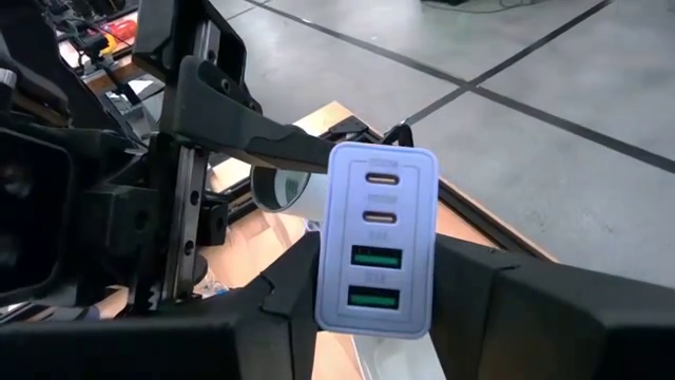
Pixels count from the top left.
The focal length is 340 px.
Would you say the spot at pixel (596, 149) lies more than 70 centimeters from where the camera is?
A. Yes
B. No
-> A. Yes
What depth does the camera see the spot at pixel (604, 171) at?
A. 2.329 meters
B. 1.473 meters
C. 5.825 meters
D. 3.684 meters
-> B. 1.473 meters
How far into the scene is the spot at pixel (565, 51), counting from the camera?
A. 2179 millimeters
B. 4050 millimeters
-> A. 2179 millimeters
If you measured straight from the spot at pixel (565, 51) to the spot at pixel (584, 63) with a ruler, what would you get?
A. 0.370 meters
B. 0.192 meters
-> B. 0.192 meters
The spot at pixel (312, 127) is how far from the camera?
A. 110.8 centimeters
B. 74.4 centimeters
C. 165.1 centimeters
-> B. 74.4 centimeters
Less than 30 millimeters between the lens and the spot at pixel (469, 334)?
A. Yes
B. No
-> B. No
